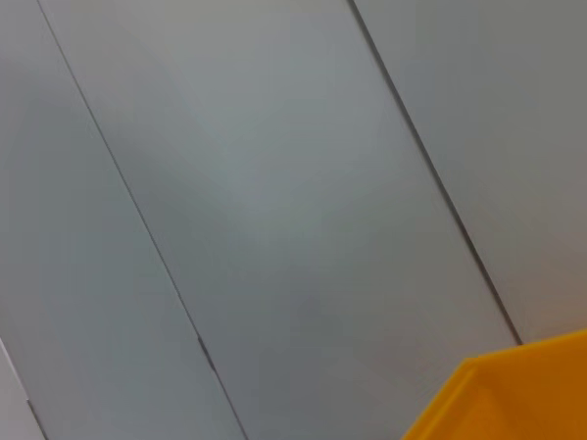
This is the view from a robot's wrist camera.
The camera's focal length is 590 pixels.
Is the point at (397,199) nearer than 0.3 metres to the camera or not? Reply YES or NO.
NO
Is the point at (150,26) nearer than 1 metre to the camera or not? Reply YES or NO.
YES
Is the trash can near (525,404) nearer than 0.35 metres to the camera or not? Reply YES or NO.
NO
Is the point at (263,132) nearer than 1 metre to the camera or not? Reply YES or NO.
YES
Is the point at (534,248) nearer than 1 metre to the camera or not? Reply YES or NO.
YES
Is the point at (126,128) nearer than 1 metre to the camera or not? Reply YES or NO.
YES
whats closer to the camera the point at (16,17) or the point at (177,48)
the point at (177,48)
